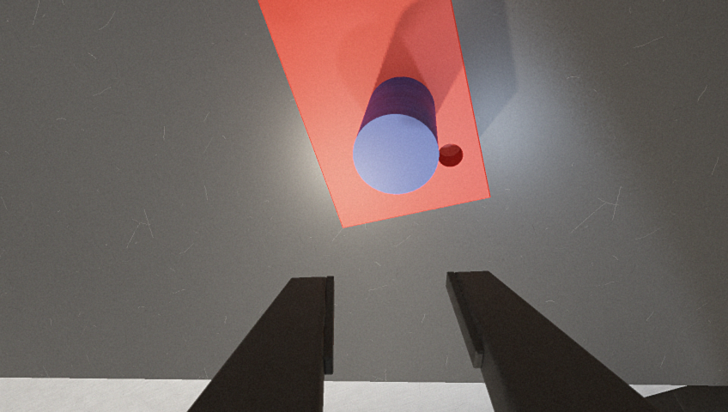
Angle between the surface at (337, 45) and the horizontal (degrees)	0
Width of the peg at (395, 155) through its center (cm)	2.9
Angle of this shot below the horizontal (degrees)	61
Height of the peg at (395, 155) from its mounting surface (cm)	5.1
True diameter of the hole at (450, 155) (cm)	1.1
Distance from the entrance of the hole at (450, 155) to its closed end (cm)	1.3
